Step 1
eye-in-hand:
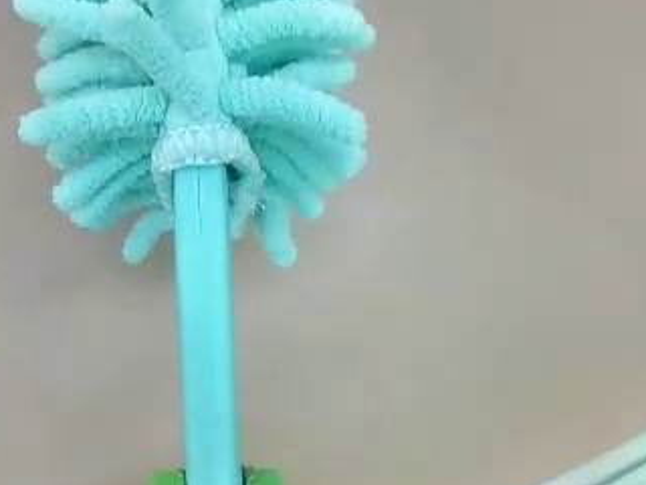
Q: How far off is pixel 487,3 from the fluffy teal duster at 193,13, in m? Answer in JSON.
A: {"answer_m": 0.220}
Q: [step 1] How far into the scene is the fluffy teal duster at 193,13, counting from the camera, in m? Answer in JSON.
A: {"answer_m": 0.122}
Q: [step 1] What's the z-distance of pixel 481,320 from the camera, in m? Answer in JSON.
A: {"answer_m": 0.292}
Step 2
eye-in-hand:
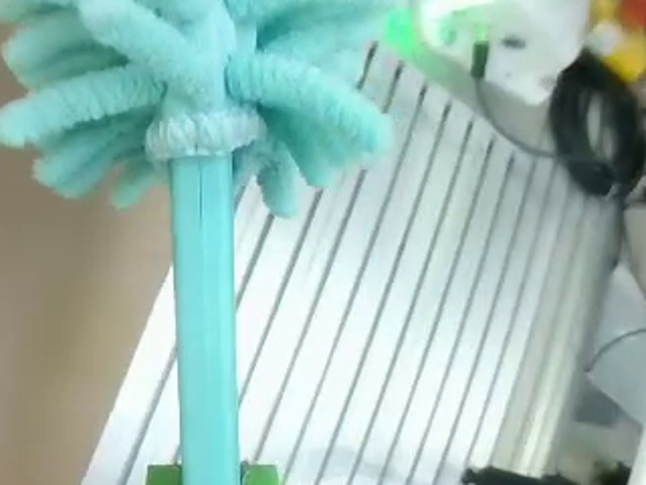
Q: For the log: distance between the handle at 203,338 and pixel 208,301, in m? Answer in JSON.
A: {"answer_m": 0.006}
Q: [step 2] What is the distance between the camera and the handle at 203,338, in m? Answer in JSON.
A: {"answer_m": 0.118}
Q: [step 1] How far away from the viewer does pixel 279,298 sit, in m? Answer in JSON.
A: {"answer_m": 0.276}
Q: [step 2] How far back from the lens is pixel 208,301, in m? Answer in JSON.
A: {"answer_m": 0.119}
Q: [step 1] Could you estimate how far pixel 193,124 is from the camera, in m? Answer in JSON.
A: {"answer_m": 0.123}
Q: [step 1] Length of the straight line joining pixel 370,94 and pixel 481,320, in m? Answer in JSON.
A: {"answer_m": 0.100}
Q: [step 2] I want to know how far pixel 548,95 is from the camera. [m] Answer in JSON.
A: {"answer_m": 0.694}
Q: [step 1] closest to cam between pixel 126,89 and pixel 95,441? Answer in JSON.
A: {"answer": "pixel 126,89"}
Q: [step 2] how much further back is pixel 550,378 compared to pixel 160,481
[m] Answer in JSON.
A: {"answer_m": 0.572}
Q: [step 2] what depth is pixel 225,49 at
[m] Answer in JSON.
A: {"answer_m": 0.125}
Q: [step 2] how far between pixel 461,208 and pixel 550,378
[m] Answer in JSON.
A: {"answer_m": 0.203}
